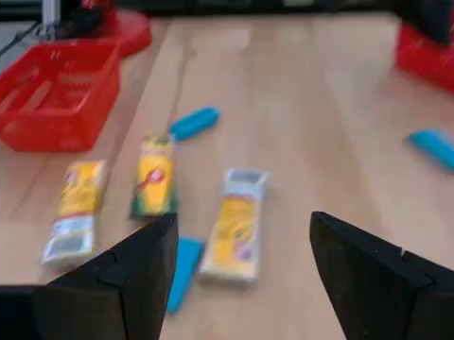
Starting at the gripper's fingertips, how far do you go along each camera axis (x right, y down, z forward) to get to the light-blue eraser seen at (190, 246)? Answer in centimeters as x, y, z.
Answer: -2.8, 3.6, 11.5
